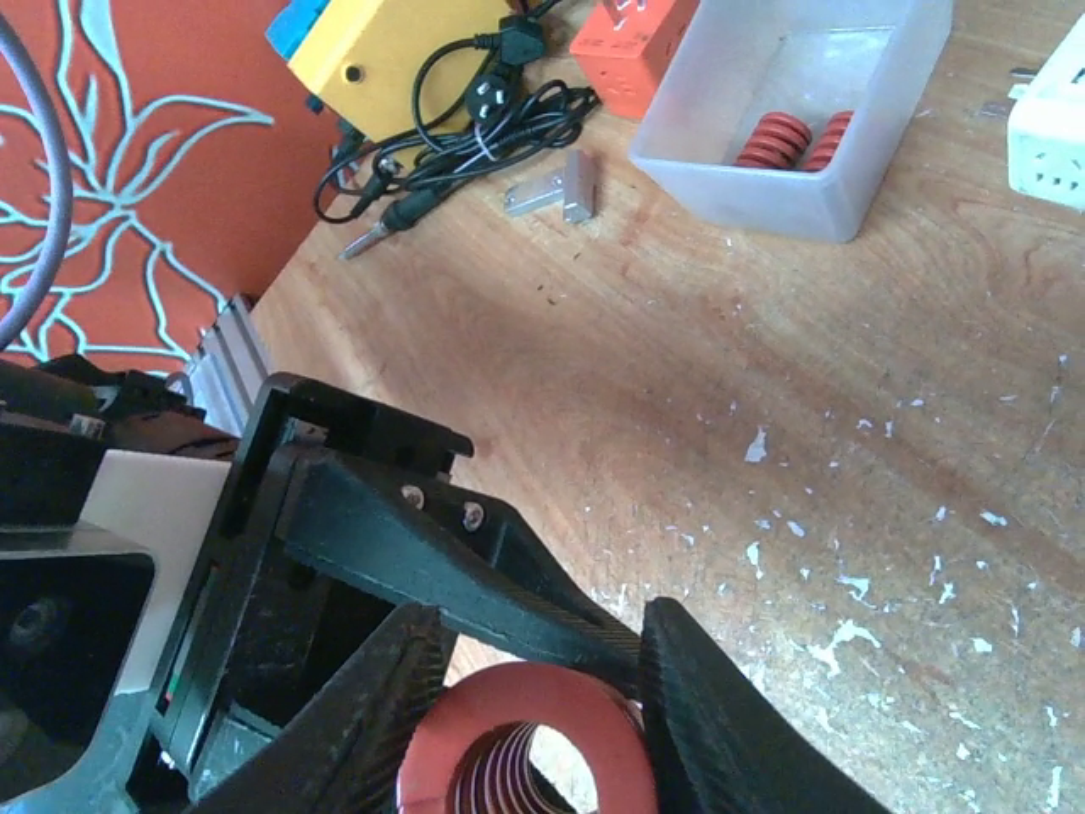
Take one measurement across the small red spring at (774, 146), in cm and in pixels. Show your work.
Physical span: about 2.6 cm
Edges: (753, 134), (797, 160)
Apparent span = sqrt((797 - 753)^2 + (160 - 134)^2) = 51 px
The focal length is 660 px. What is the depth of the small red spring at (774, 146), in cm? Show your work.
Depth = focal length * physical span / apparent span = 660 * 2.6 / 51 = 33.6 cm
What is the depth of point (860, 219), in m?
0.320
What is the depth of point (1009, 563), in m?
0.253
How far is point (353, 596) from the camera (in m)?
0.152
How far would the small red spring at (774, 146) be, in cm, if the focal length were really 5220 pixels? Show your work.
Depth = focal length * physical span / apparent span = 5220 * 2.6 / 51 = 266.1 cm
